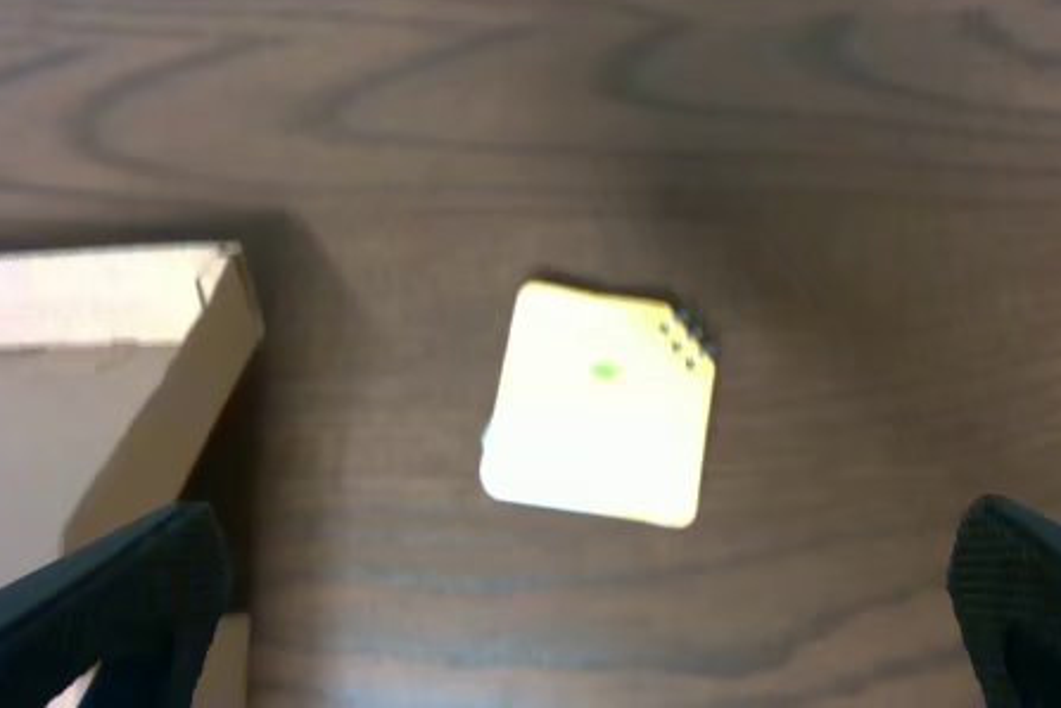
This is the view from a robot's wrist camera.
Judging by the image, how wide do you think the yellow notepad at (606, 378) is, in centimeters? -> 7.9 cm
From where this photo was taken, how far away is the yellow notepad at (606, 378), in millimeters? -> 295 mm
